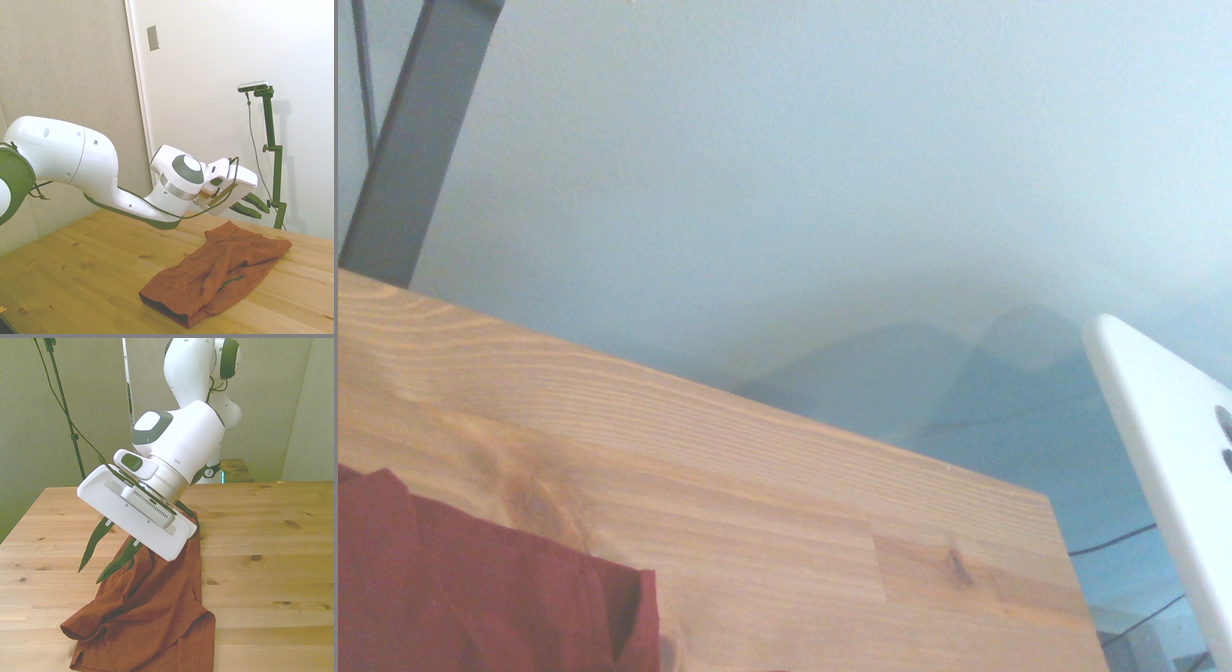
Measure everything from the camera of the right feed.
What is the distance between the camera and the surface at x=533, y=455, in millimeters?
Somewhere near 303 mm.
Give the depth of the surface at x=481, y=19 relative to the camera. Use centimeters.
That's 39.7 cm.
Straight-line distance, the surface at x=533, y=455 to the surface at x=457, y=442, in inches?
Approximately 1.0 in.
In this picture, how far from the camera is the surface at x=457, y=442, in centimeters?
Roughly 29.1 cm.
